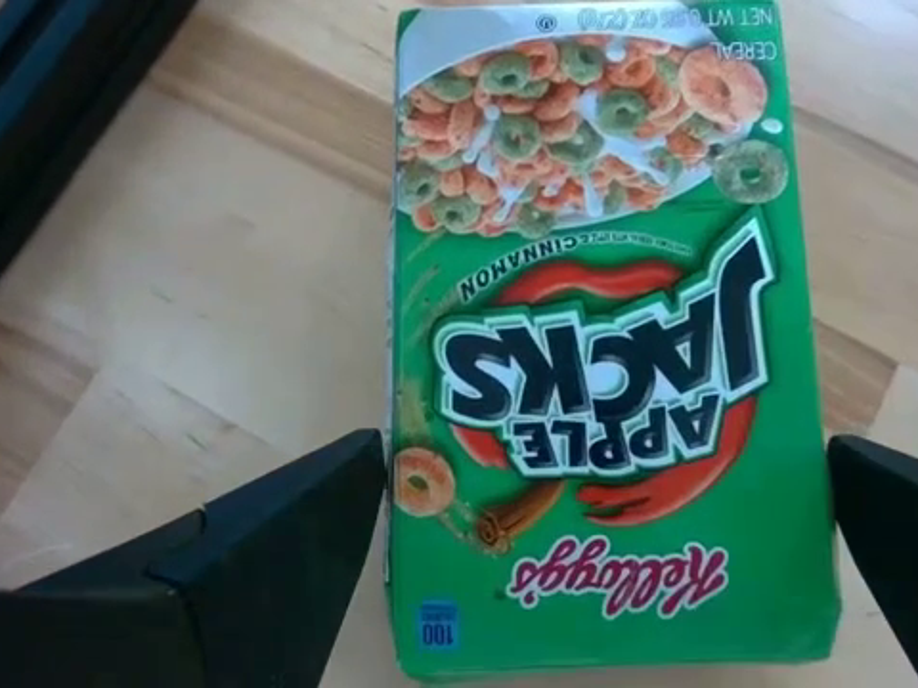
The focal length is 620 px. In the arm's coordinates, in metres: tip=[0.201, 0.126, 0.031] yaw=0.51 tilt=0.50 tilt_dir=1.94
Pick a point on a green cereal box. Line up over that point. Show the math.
Green cereal box: pixel (611, 524)
Spot straight below the gripper: (607, 457)
Gap right in the picture ≈ -0.001 m
Gap up in the picture ≈ -0.011 m
Picture right, in the arm's axes = (cos(yaw), sin(yaw)) = (cos(0.51), sin(0.51)) = (0.873, 0.488)
Picture up, in the arm's axes = (-sin(yaw), cos(yaw)) = (-0.488, 0.873)
Move = gap right × picture right + gap up × picture up = -0.001 × (0.873, 0.488) + (-0.011) × (-0.488, 0.873) = (0.004, -0.010) m
New position = tip + move = (0.201, 0.126) + (0.004, -0.010) = (0.205, 0.116) m
Length of the move = √(0.004² + (-0.010)²) = 0.011 m
Already lined up (within 0.02 m)? 0.011 < 0.02, so yes
